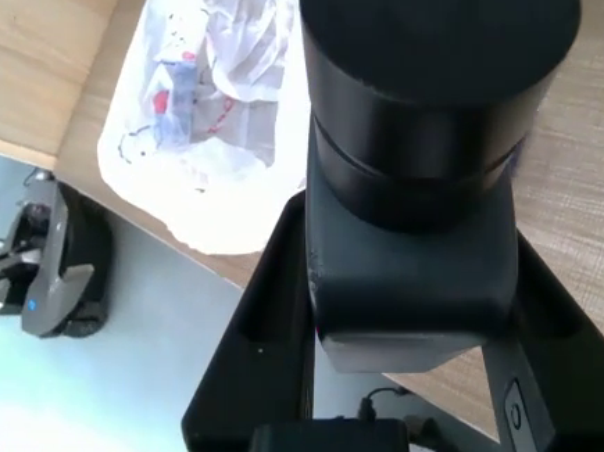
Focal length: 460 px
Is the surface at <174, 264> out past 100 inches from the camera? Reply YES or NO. NO
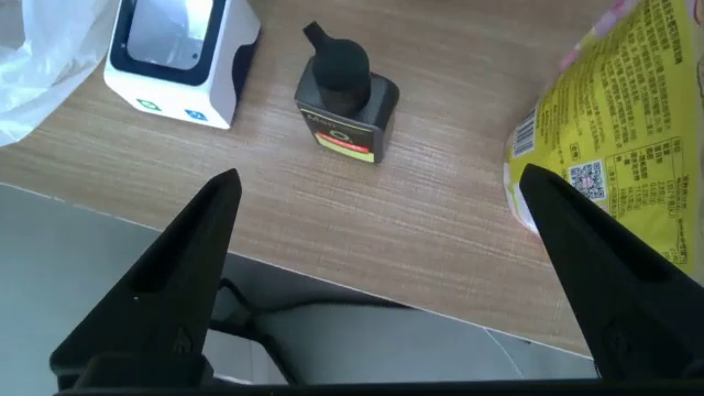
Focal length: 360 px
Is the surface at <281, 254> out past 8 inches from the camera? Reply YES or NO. YES
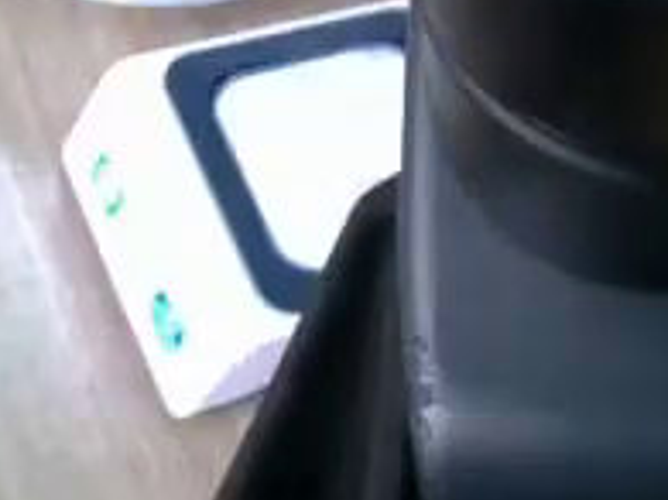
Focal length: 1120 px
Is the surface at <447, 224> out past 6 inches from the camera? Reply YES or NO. NO
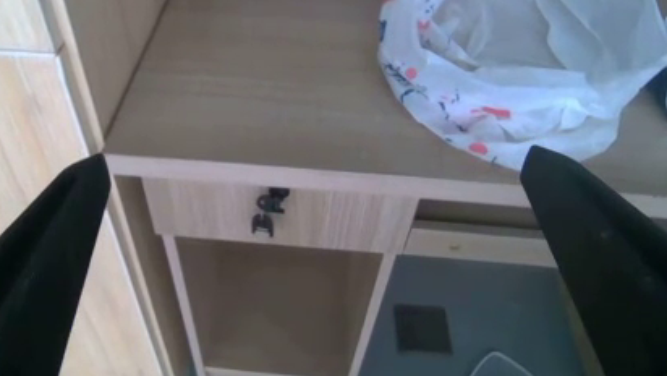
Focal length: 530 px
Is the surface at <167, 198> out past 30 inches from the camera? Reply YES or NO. NO
